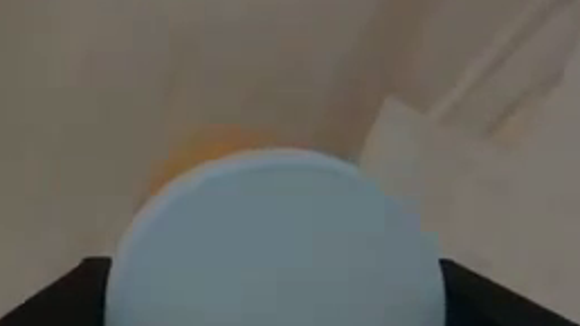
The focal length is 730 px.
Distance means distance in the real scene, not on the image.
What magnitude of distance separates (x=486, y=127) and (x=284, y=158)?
0.15 metres

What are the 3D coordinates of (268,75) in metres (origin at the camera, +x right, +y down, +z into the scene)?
(-0.007, -0.025, 0.213)

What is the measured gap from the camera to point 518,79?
0.23 m

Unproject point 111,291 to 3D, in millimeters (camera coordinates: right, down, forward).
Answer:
(-23, 16, 89)

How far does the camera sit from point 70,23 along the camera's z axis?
0.20m

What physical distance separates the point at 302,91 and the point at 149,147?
0.05m

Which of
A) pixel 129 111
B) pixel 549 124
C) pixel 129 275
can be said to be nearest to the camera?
pixel 129 275

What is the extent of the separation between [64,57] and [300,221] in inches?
5.27

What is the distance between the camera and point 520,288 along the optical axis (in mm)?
236

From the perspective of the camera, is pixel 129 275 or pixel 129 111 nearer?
pixel 129 275

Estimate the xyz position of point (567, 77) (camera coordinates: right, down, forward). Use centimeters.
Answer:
(8.2, -2.5, 22.7)

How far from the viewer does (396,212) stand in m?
0.10

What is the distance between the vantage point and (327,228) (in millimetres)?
92

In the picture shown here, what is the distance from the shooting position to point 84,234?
0.21 m

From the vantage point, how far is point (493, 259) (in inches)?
9.18

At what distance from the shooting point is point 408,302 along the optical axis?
9.5cm

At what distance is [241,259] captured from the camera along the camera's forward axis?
0.298ft

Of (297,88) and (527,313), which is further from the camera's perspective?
(297,88)

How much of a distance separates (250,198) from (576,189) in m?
0.17

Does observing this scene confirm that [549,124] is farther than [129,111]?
Yes

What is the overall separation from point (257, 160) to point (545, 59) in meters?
0.16

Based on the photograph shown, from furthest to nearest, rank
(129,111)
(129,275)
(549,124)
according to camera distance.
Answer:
(549,124), (129,111), (129,275)

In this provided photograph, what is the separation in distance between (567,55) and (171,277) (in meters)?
0.17
